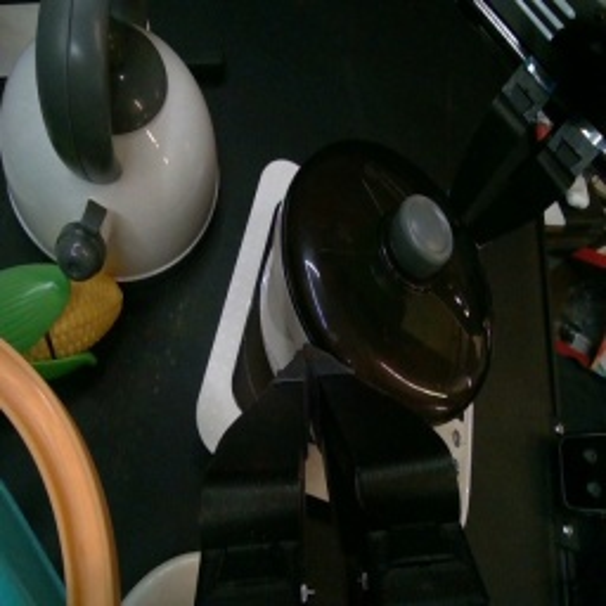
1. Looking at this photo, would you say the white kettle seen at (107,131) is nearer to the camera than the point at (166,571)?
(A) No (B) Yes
(B)
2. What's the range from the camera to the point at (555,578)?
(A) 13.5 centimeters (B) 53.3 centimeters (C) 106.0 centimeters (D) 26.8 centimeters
(D)
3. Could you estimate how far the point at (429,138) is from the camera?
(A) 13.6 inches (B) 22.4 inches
(A)
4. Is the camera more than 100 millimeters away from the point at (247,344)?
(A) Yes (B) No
(A)
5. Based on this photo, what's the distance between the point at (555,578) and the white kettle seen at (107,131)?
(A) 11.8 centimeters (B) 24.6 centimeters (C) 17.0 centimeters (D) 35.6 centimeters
(D)
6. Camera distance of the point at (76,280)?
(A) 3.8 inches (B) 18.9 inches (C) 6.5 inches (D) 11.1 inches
(C)
